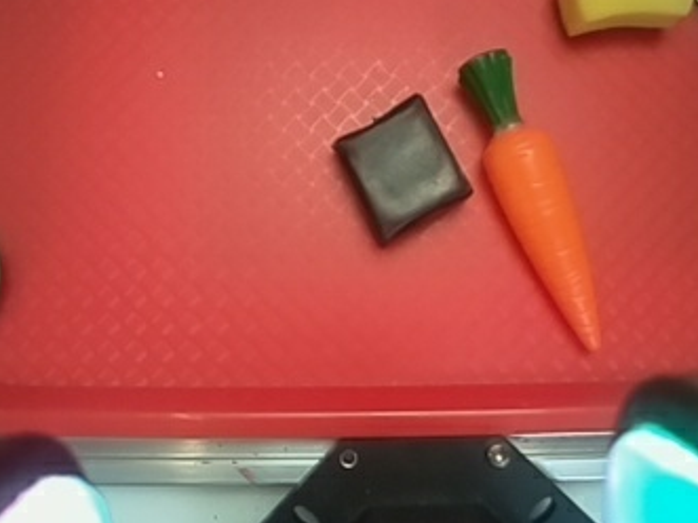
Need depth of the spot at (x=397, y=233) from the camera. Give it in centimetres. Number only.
28.8

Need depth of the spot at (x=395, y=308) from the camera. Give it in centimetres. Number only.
29.4

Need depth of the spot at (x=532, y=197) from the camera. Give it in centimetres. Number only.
28.3

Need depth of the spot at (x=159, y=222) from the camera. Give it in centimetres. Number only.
29.7

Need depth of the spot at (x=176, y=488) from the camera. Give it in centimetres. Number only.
30.0

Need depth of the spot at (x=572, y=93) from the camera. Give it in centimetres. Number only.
29.9

